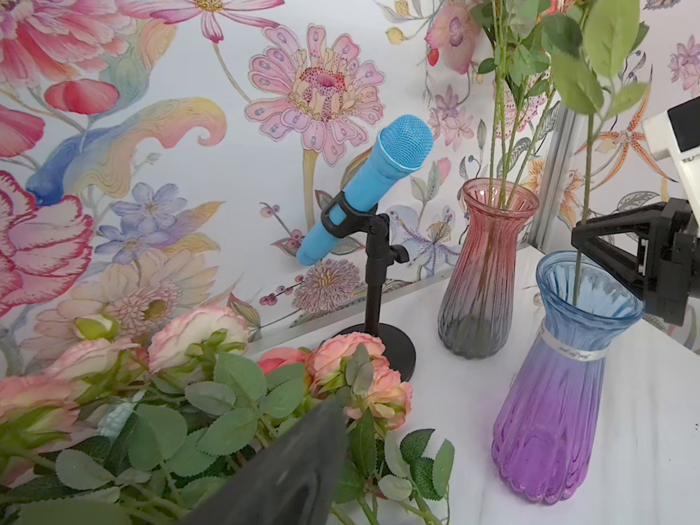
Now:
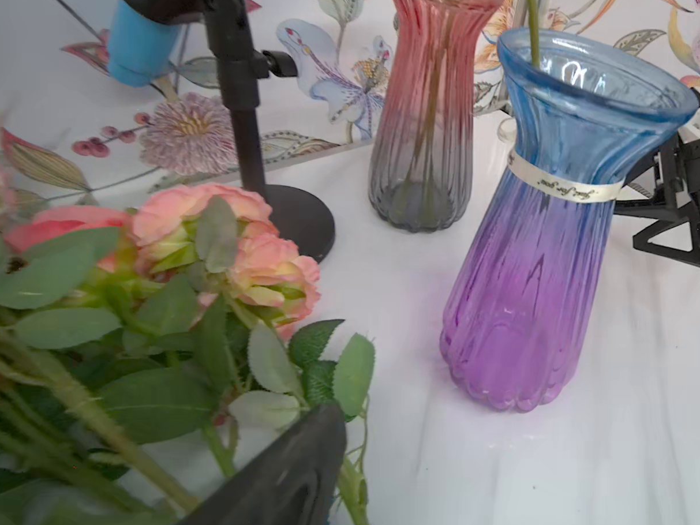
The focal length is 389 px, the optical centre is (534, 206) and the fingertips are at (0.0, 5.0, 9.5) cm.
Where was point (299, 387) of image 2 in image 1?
[410, 474]
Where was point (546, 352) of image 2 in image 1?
[564, 461]
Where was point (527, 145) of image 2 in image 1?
[552, 327]
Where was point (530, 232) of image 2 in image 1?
[554, 376]
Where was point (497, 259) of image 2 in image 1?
[532, 393]
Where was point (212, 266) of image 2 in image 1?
[356, 390]
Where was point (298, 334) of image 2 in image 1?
[406, 438]
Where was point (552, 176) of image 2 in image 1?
[566, 346]
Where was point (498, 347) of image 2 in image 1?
[532, 455]
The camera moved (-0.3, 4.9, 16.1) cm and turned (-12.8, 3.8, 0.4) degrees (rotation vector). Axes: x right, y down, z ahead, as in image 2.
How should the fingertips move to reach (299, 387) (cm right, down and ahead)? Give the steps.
Same point in image 1: (410, 474)
Lens distortion: small
With the camera's turn undone = (410, 474) rotated by (12.8, -3.8, -0.4) degrees = (399, 366)
Shift in x = 399 - 299 = 100 px
Pixels from centre = 399 - 534 = -135 px
Depth = (focal length * move right - pixels from centre * move ahead) / shift = (389 * (-0.3) - (-135) * 16.1) / 100 = (-116.7 - (-2173.5)) / 100 = 2056.8 / 100 = 20.6 cm
Right of the camera: about -12.5 cm
Down from the camera: about 9.0 cm
Offset = (right, down, depth) - fingertips = (-12.5, 9.0, 20.6) - (0.0, 5.0, 9.5) = (-12.5, 4.0, 11.1) cm
If I closed now, would that point be between the fingertips? no
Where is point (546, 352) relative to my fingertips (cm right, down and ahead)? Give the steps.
Same point in image 1: (564, 461)
Lens distortion: small
With the camera's turn undone = (564, 461) rotated by (12.8, -3.8, -0.4) degrees = (538, 350)
Shift in x = 538 - 546 = -8 px, too small to triangulate
Estimated depth: about 24.1 cm
Right of the camera: about 0.8 cm
Down from the camera: about 8.5 cm
Offset = (right, down, depth) - fingertips = (0.8, 8.5, 24.1) - (0.0, 5.0, 9.5) = (0.8, 3.5, 14.6) cm
If I closed now, would that point be between the fingertips? no
